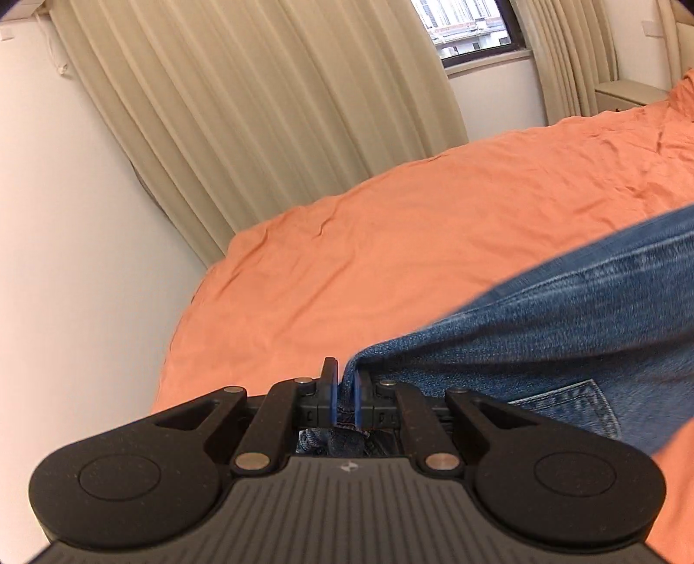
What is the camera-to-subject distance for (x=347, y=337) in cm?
48.1

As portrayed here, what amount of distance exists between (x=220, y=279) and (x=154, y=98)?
86.5cm

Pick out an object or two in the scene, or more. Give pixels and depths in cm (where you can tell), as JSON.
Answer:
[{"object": "white wall", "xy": [65, 260]}, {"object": "orange bed", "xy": [391, 260], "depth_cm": 57.6}, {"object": "blue jeans", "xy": [564, 330]}]

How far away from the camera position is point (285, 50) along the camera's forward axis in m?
0.92

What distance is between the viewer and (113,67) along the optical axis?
843mm

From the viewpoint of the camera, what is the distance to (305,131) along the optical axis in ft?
3.73

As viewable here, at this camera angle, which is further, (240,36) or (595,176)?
(240,36)

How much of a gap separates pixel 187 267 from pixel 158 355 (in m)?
0.51

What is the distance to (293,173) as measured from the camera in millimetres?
1229

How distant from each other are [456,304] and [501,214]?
0.757 feet

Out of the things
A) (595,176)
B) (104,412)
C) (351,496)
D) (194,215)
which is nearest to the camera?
(351,496)

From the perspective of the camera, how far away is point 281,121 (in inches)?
42.52

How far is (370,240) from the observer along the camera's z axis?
25.59 inches

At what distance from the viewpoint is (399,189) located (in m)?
0.77

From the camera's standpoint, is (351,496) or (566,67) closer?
(351,496)

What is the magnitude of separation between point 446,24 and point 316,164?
1.13 m

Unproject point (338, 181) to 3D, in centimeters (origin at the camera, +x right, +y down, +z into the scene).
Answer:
(-4.0, -46.2, 127.8)

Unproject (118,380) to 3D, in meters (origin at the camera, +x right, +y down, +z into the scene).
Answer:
(-0.825, 0.304, 0.939)
